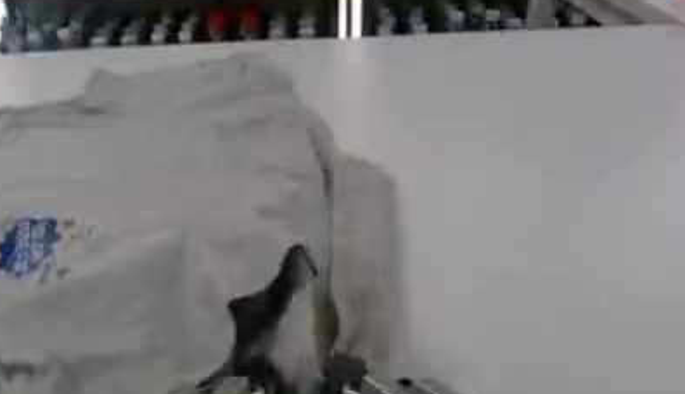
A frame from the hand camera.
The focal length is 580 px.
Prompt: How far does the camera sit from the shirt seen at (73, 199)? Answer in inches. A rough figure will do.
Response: 14

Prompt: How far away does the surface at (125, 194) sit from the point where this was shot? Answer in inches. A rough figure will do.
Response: 14

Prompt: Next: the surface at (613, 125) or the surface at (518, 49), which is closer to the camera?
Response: surface at (613, 125)

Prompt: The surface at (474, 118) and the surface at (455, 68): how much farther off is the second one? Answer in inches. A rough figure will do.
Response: 4

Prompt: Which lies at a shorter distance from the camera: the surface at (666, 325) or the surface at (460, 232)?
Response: surface at (666, 325)

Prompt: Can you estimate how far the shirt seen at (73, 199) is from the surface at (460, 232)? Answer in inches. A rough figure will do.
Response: 10

